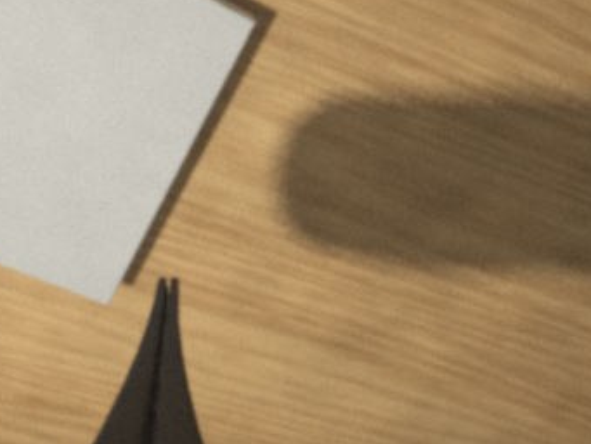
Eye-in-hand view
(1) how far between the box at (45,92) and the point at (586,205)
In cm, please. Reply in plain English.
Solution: Measured in 3D, the distance from the box at (45,92) to the point at (586,205) is 30.0 centimeters.
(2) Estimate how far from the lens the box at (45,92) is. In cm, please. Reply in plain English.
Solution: From the viewpoint of this photo, the box at (45,92) is 25.4 centimeters away.
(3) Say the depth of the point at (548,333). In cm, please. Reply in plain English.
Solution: The camera is separated from the point at (548,333) by 40.1 centimeters.
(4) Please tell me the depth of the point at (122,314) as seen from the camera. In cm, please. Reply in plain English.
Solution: The point at (122,314) sits 34.8 centimeters from the camera.
